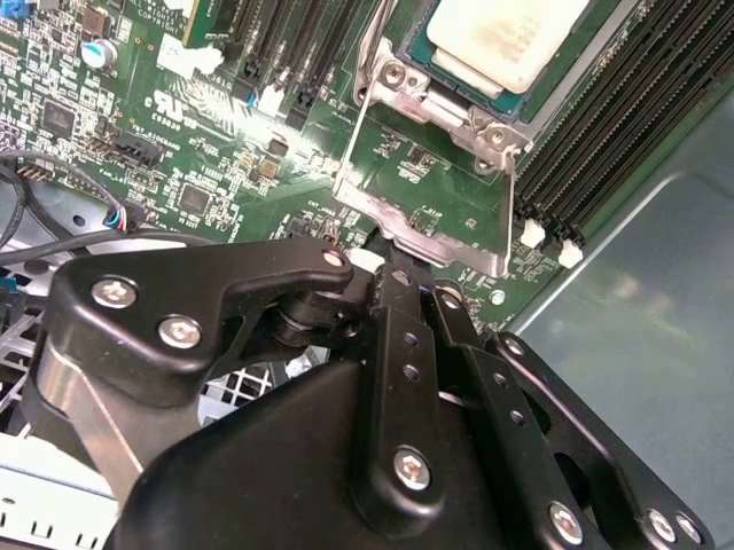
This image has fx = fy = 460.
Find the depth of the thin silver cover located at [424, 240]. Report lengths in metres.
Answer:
0.16
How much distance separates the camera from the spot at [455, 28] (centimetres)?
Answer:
15
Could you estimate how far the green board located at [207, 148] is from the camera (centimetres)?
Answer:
18
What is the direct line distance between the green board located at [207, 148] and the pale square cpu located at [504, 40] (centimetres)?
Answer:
12
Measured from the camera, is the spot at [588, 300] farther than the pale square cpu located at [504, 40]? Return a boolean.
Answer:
True
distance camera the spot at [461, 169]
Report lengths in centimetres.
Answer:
19
